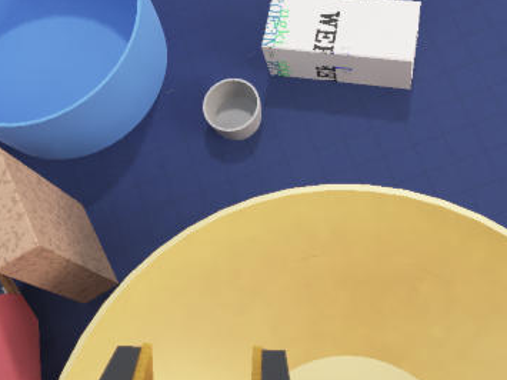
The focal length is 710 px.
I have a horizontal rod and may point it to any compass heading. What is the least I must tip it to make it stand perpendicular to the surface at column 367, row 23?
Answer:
90 degrees.
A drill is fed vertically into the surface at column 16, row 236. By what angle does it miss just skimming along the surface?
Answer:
90 degrees.
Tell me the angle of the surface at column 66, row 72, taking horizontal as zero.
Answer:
0 degrees.
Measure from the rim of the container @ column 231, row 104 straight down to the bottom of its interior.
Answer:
19mm.
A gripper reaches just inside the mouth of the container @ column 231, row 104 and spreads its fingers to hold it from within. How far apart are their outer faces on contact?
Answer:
31mm.
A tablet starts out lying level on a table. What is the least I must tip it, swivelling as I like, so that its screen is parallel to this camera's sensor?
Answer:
20 degrees.
